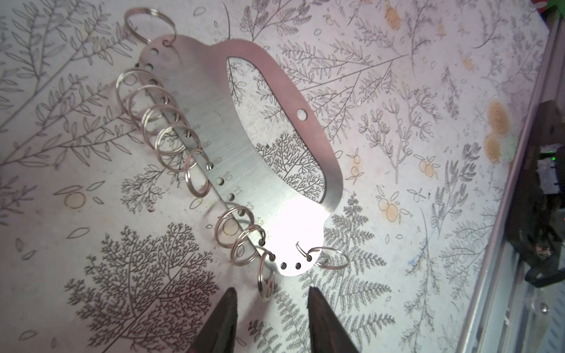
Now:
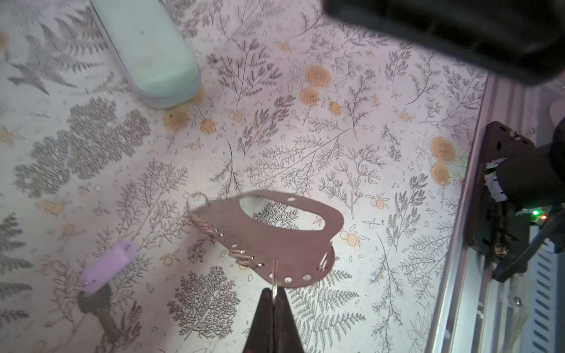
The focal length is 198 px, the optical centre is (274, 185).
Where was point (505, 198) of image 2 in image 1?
[557, 190]
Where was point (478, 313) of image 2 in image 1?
[505, 319]
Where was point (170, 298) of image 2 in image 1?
[75, 274]
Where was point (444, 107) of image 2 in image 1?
[506, 68]
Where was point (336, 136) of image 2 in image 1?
[390, 60]
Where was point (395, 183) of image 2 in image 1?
[449, 147]
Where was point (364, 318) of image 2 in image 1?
[393, 321]
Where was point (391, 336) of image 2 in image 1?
[420, 345]
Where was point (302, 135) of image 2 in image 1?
[345, 41]
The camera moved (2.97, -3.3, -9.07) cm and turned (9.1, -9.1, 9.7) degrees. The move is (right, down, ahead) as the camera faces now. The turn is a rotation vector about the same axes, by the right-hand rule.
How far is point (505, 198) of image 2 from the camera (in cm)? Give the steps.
Match in image 1: (557, 190)
Lens distortion: small
Without the rotation = (557, 190) rotated by (-9.1, 9.1, -9.7) degrees = (679, 162)
Shift in x = 679 − 505 = 174 px
Pixels from centre = 679 − 274 = 405 px
Depth = (focal length × move right − pixels from centre × move ahead) ÷ shift = (198 × 2.97 − 405 × (-9.07)) ÷ 174 = (588.06 − (-3673.35)) ÷ 174 = 4261.41 ÷ 174 = 24.5 cm
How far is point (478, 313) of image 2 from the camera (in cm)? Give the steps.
Match in image 1: (505, 319)
Lens distortion: small, but non-square pixels can throw off triangulation
Depth ≈ 21.8 cm
